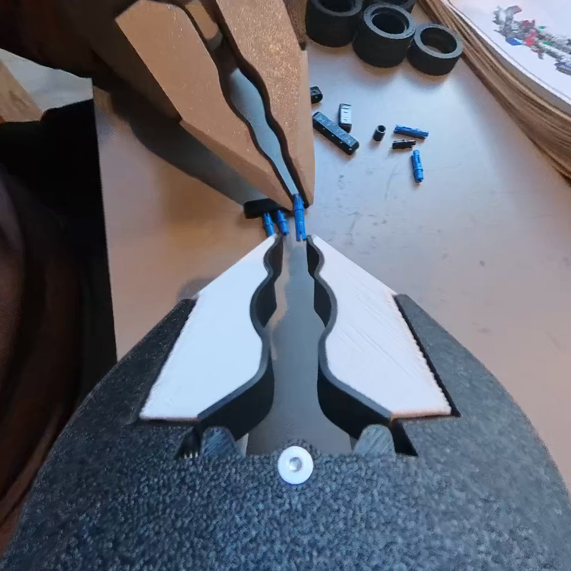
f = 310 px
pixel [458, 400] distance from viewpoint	7 centimetres
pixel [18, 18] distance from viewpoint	19 centimetres
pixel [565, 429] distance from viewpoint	16 centimetres
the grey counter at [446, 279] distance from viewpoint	18 centimetres
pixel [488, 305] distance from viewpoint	18 centimetres
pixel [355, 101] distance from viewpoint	22 centimetres
